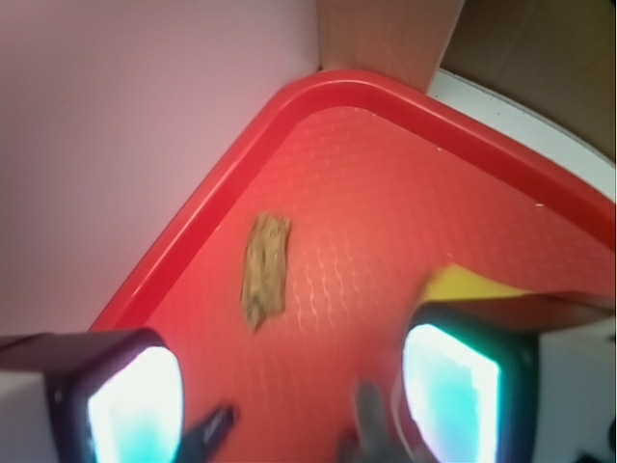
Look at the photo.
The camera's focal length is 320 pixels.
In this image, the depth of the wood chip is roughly 17.5 cm.
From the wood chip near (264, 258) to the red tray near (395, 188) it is 8.8 cm.
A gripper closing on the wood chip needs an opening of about 2.3 cm.
